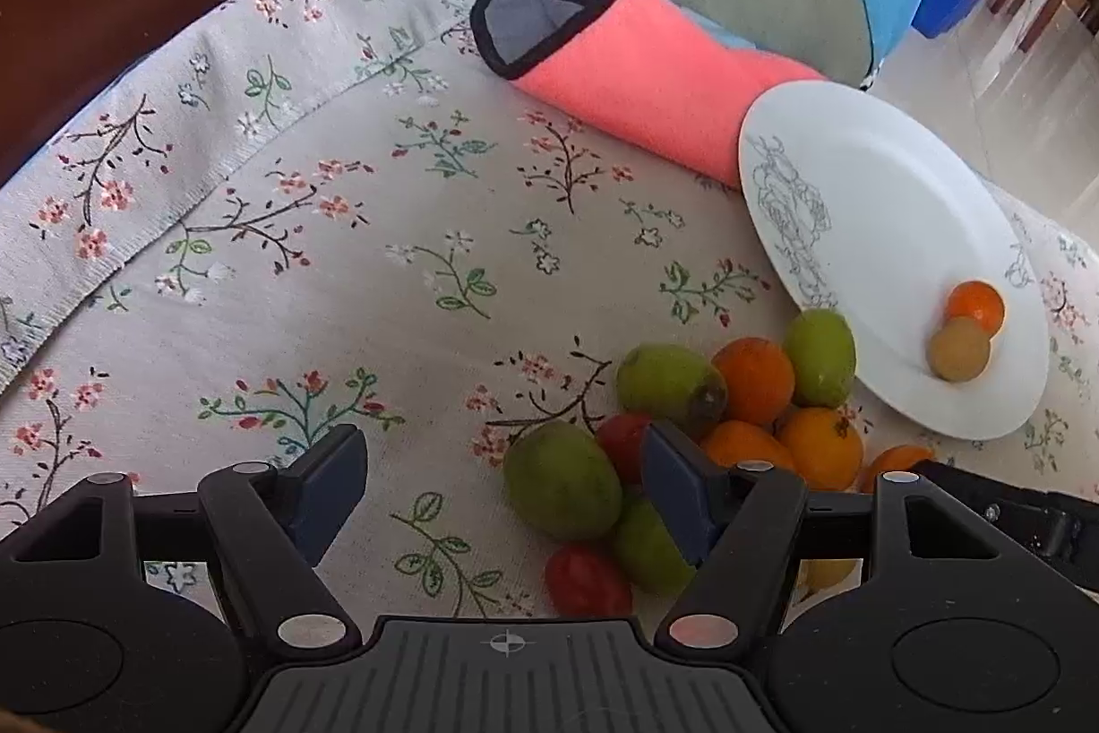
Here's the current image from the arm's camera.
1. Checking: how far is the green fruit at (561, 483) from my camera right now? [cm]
The camera is 16.8 cm from the green fruit at (561, 483).
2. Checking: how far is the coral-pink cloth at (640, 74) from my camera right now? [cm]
The camera is 28.9 cm from the coral-pink cloth at (640, 74).
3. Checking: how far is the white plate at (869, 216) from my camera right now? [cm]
The camera is 29.5 cm from the white plate at (869, 216).
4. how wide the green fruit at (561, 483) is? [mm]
28 mm, roughly.
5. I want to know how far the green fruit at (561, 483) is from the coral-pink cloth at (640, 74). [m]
That's roughly 0.194 m.
